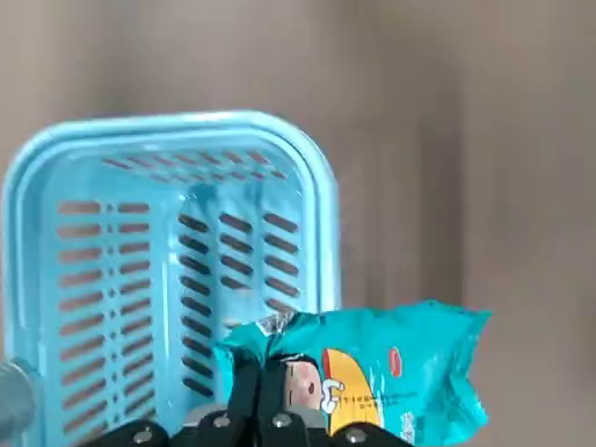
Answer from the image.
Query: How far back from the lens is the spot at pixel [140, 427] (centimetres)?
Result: 10
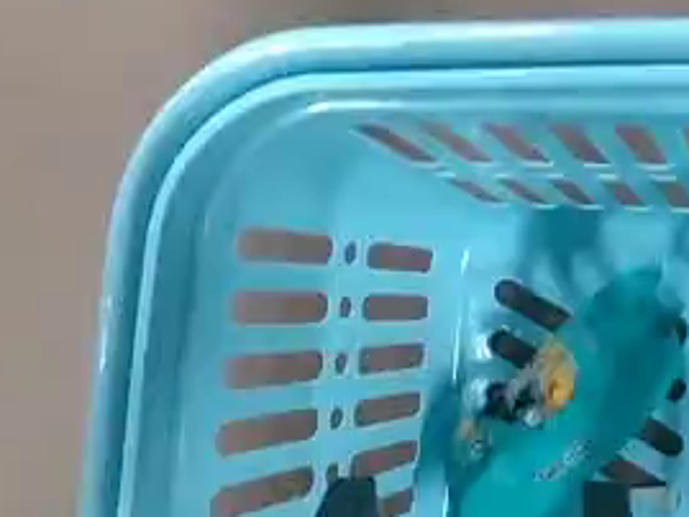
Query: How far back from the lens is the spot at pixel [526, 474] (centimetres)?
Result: 37
